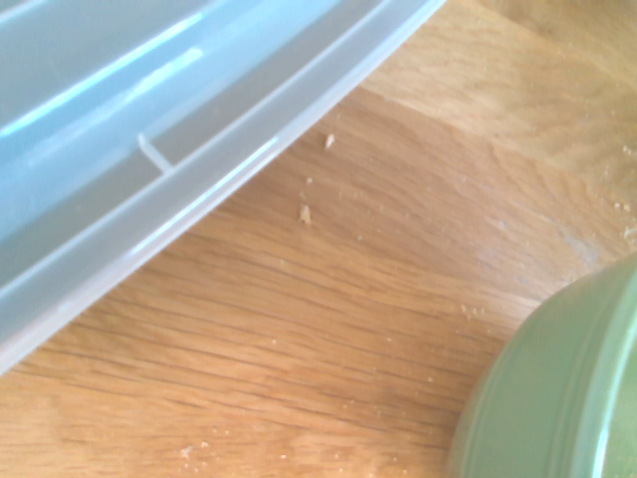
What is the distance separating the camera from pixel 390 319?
0.167 meters

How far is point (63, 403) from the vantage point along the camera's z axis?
0.417ft

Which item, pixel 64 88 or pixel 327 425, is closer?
pixel 64 88

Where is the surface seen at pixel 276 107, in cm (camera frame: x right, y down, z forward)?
(-0.8, -2.2, 10.5)

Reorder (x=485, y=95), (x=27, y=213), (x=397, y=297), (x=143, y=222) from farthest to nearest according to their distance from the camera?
(x=485, y=95) → (x=397, y=297) → (x=27, y=213) → (x=143, y=222)

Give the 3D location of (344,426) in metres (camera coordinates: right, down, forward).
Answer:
(0.006, 0.049, 0.155)

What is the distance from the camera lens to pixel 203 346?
142 millimetres

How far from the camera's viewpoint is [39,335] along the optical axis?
0.084 metres

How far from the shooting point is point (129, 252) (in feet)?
0.294

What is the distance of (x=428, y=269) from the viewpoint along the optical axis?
0.578ft

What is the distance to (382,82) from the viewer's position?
18.1 cm

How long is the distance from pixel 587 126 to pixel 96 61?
17.1 centimetres

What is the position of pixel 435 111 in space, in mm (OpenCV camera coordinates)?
(36, -38, 189)

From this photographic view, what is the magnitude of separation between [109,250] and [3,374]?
0.179 feet

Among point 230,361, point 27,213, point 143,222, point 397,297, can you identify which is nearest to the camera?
point 143,222

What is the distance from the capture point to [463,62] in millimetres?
198

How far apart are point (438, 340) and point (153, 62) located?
4.15 inches

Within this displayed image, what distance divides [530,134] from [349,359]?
104 mm

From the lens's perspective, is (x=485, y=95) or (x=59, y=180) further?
(x=485, y=95)

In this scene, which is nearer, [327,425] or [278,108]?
[278,108]

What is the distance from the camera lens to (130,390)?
0.133 metres

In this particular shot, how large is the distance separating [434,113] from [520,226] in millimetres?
46

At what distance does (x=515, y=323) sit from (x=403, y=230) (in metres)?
0.048
